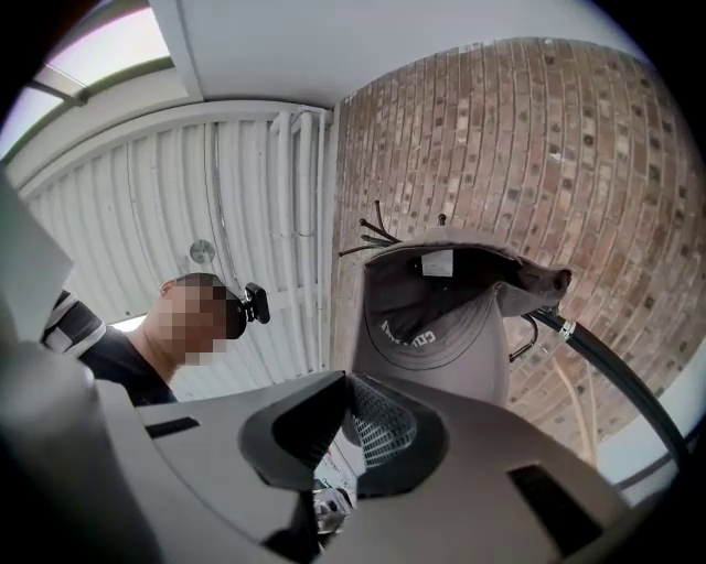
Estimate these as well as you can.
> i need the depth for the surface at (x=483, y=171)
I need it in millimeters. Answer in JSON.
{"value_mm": 459}
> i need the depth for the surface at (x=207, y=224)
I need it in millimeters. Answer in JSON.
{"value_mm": 1185}
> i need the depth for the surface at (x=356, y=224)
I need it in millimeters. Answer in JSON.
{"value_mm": 1216}
